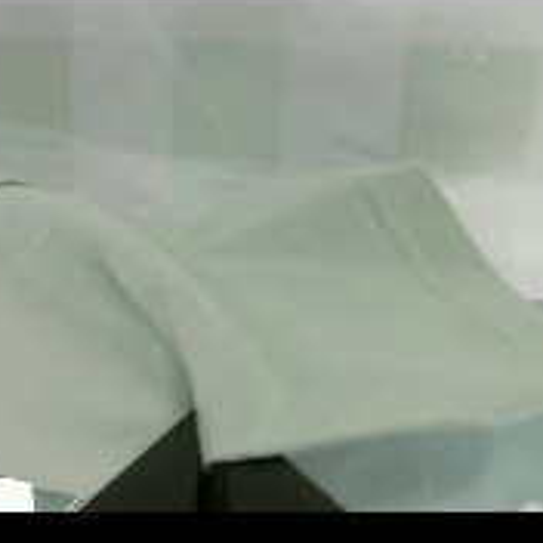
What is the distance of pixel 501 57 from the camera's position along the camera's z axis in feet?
0.773

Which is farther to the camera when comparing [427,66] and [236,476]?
[427,66]

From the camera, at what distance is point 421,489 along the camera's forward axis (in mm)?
272

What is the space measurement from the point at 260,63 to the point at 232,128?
2.4cm

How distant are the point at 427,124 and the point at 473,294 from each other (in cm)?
5.9

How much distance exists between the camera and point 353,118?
24.8 cm

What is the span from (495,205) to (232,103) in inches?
3.79

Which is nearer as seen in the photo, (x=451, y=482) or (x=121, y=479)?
(x=121, y=479)

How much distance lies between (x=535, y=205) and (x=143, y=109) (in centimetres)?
14.0

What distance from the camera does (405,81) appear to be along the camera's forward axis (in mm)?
242

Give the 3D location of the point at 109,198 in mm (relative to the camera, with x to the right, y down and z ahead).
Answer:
(-62, -28, 269)

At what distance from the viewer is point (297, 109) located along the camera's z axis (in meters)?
0.250

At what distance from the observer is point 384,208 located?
0.822ft

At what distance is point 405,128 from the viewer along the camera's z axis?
0.246m

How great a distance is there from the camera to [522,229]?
248 millimetres

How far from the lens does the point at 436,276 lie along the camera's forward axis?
0.249 m

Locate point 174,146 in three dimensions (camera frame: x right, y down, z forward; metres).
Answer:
(-0.036, -0.046, 0.261)

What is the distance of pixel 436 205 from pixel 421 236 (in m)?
0.012

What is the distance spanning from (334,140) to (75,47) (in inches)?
3.98

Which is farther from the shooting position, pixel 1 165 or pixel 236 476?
pixel 1 165

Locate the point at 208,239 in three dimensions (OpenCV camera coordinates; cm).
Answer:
(-2.2, -1.1, 24.8)
